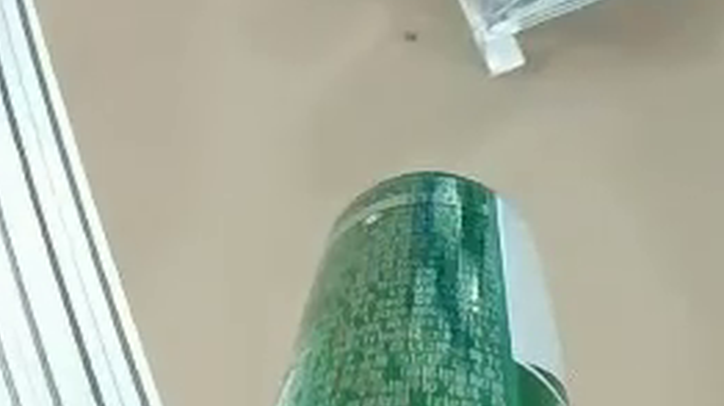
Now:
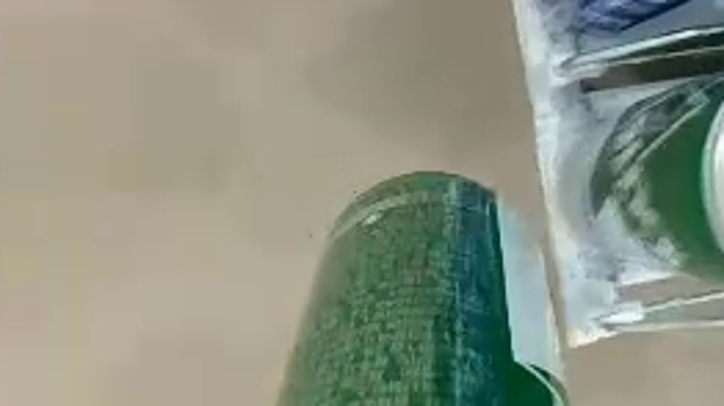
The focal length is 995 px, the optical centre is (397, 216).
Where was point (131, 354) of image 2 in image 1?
[212, 149]
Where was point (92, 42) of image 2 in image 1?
out of view
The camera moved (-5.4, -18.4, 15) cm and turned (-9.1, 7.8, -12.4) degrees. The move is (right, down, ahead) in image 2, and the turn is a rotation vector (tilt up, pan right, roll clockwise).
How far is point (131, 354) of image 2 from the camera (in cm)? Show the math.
In image 1: (212, 149)
Lens distortion: too large to triangulate
Depth ≈ 32.2 cm
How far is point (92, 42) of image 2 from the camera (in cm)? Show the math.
In image 1: out of view, so can't triangulate
Depth ≈ 32.0 cm
